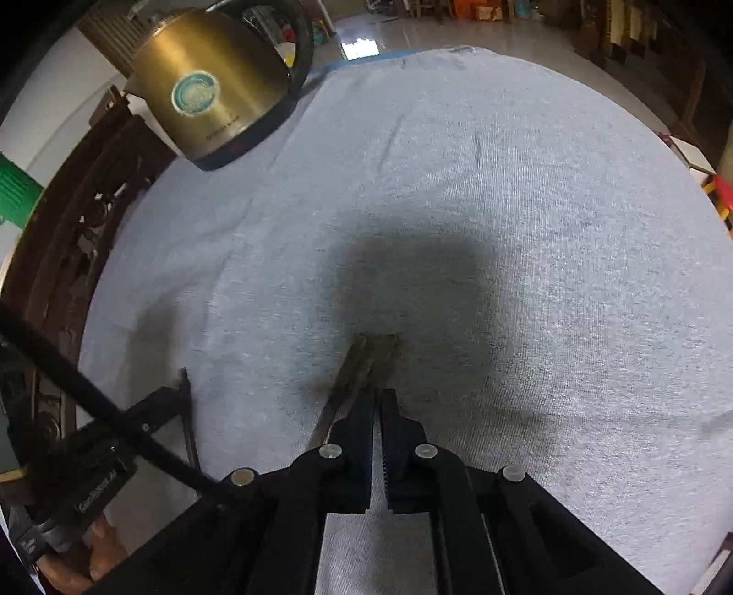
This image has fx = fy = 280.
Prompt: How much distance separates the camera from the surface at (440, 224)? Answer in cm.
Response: Roughly 14.9 cm.

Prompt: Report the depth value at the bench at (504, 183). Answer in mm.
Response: The bench at (504, 183) sits about 145 mm away.

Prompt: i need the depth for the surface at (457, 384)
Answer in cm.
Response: 12.2 cm from the camera.

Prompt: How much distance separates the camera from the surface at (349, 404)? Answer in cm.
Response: 13.3 cm, roughly.

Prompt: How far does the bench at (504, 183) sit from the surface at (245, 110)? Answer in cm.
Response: It comes to 25.8 cm.

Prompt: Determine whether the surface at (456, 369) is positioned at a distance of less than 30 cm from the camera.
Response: Yep.

